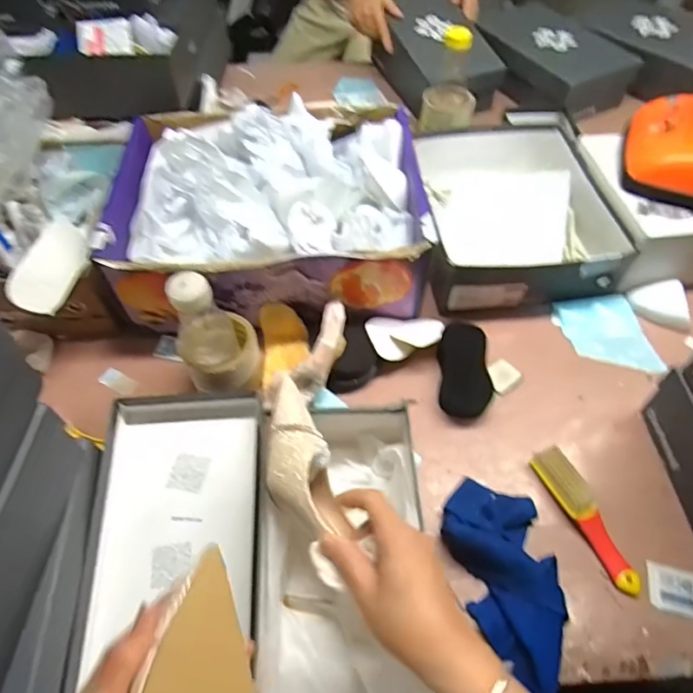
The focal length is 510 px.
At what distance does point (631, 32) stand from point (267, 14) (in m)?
1.900

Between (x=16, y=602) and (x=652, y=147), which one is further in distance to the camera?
(x=652, y=147)

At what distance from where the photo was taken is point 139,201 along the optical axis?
69.0cm

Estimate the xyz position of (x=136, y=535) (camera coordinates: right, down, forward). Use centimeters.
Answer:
(-21.5, 19.4, 52.7)

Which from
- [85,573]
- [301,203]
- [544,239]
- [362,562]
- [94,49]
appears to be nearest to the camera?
[362,562]

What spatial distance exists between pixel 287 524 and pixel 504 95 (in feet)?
2.995

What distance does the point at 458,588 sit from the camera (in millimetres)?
516

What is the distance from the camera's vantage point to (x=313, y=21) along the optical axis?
1.472 metres

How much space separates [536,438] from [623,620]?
7.93 inches

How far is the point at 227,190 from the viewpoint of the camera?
2.214 feet

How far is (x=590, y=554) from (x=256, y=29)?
2623 mm

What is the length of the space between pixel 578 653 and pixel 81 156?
0.944 m

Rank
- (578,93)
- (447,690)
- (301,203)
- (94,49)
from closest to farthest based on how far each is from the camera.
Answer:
(447,690)
(301,203)
(94,49)
(578,93)

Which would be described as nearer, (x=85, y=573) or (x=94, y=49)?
(x=85, y=573)

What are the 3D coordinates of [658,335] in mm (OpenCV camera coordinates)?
(484, -17, 797)

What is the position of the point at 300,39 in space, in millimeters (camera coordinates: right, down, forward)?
(-136, -898, 1501)

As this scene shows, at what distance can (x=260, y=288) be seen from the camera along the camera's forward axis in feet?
2.134

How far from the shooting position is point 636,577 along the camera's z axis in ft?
1.684

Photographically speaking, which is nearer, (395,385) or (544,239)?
(395,385)

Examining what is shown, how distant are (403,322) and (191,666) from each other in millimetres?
492

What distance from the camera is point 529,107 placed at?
3.200 feet

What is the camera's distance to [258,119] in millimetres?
708

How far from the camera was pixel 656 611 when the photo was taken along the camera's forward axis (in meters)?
0.497
